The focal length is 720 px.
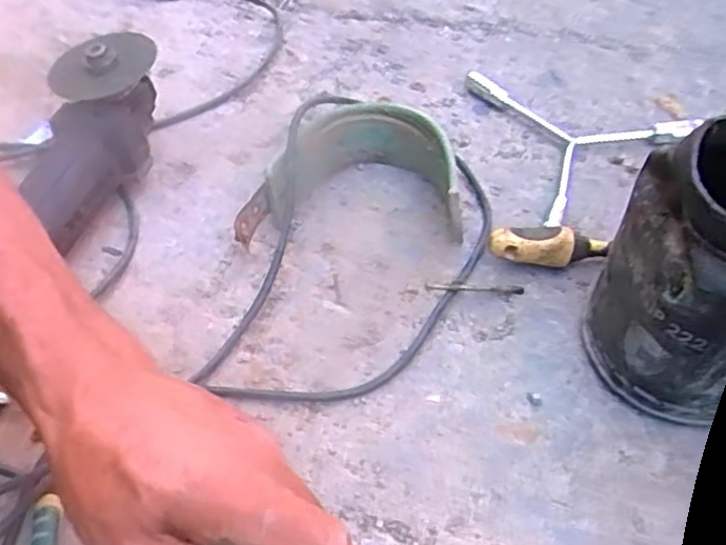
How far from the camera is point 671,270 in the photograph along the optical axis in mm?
439

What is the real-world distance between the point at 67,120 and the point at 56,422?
1.210 ft

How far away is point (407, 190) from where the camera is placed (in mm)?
664

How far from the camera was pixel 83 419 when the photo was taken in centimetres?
28.6

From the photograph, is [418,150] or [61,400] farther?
[418,150]

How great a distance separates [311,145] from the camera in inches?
26.07

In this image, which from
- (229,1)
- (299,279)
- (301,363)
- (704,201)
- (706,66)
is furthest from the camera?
(229,1)

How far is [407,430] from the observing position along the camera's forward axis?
0.497 metres

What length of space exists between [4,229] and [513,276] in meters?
0.388

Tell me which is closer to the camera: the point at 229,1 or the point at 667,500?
the point at 667,500

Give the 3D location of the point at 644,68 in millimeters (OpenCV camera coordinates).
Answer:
(311, -225, 798)

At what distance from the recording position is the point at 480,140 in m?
0.709

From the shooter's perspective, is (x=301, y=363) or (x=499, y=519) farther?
(x=301, y=363)

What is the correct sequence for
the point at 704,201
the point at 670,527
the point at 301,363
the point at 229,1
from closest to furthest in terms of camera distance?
the point at 704,201 → the point at 670,527 → the point at 301,363 → the point at 229,1

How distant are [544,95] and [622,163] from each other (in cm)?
12.2

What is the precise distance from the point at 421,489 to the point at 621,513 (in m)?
0.128

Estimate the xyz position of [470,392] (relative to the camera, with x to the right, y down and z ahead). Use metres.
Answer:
(0.077, 0.087, 0.519)

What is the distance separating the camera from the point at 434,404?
1.679 feet

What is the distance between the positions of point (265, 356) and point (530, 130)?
36.0 cm

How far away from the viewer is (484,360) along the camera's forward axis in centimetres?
54.0

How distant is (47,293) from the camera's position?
319 mm

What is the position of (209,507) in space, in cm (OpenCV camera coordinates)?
(-5.8, 8.9, 27.2)

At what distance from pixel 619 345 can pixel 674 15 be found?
561 mm
